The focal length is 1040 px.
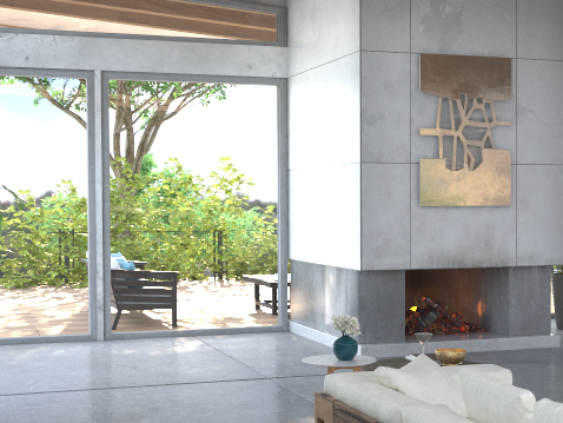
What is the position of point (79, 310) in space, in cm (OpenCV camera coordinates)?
(-200, 99, 1051)

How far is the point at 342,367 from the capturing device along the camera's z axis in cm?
533

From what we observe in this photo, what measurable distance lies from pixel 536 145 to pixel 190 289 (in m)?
3.80

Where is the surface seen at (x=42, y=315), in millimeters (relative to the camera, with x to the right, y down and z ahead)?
(-2339, 1022, 10402)

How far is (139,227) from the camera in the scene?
10.7 m

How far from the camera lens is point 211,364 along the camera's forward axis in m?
8.84

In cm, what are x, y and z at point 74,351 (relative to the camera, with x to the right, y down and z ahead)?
(-190, 129, 972)

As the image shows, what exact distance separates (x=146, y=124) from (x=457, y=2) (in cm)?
338

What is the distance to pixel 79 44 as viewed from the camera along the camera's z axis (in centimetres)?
1043

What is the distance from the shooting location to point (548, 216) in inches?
379

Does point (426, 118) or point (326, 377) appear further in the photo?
point (426, 118)

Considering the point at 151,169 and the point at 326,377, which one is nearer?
the point at 326,377

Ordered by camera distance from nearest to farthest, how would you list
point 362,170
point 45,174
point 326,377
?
point 326,377
point 362,170
point 45,174

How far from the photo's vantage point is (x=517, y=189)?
953cm

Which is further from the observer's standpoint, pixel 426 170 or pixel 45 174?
pixel 45 174

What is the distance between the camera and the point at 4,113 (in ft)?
33.8

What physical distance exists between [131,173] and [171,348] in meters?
1.89

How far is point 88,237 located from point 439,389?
627 centimetres

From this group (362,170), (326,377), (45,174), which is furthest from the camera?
(45,174)

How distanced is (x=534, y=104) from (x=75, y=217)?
15.0ft

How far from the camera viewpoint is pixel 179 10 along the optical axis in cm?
1077

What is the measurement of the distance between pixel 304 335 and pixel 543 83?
3437mm

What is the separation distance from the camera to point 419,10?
9220 mm
